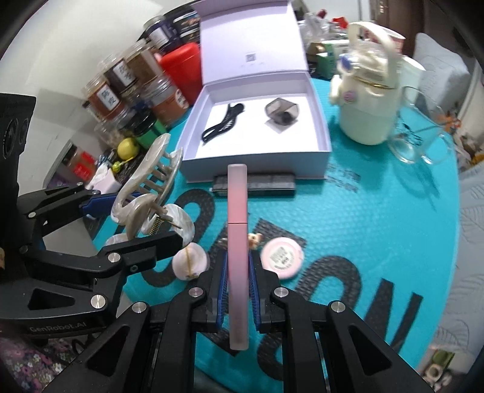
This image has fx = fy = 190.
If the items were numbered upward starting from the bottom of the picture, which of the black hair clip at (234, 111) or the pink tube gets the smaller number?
The pink tube.
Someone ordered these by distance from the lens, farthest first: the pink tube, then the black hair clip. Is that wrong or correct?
Wrong.
